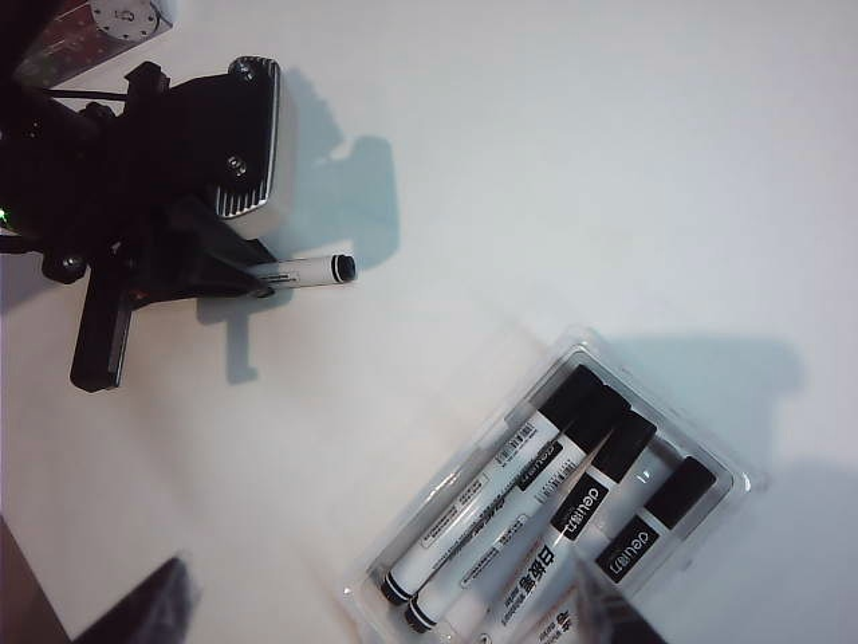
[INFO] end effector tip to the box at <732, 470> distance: 234 mm
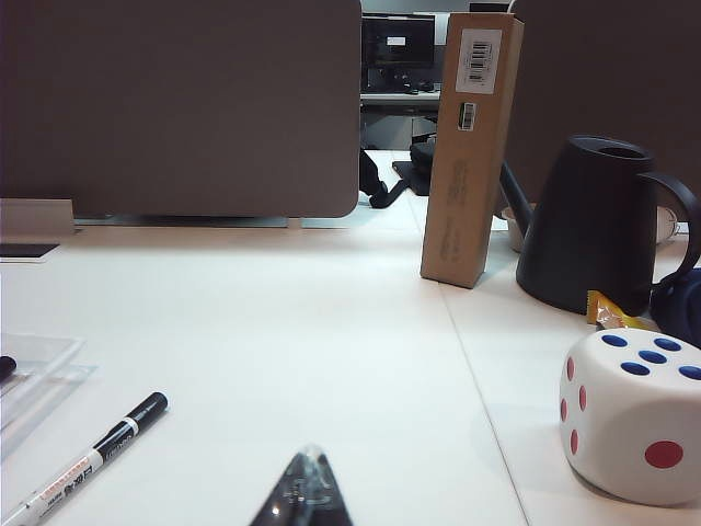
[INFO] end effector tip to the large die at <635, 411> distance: 260 mm
